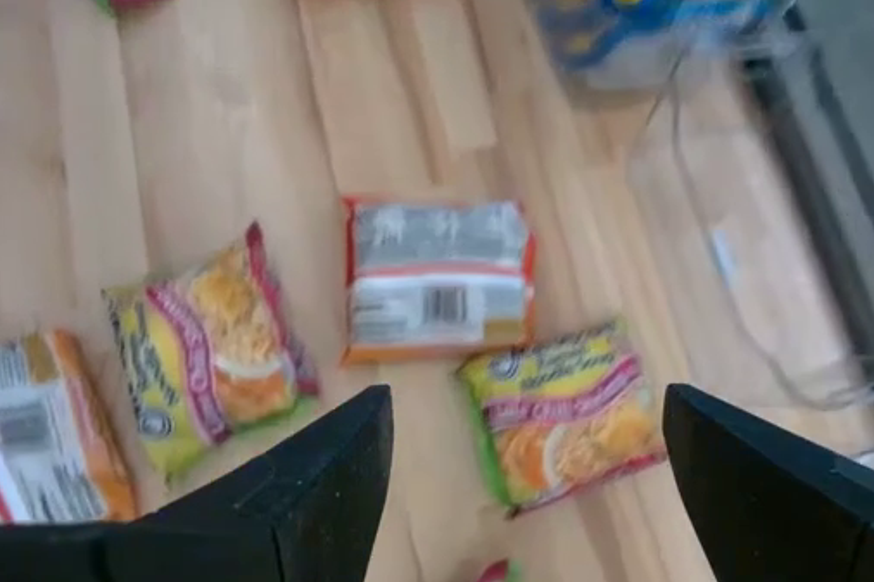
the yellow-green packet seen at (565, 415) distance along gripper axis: 23 cm
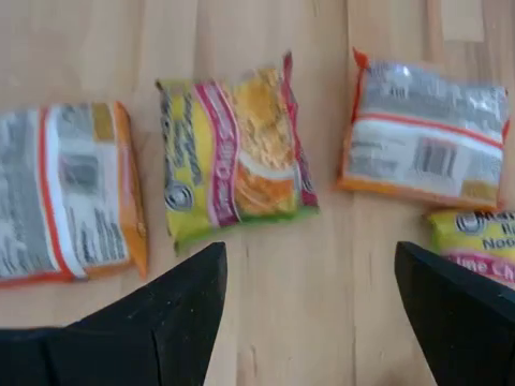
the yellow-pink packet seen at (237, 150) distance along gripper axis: 14 cm
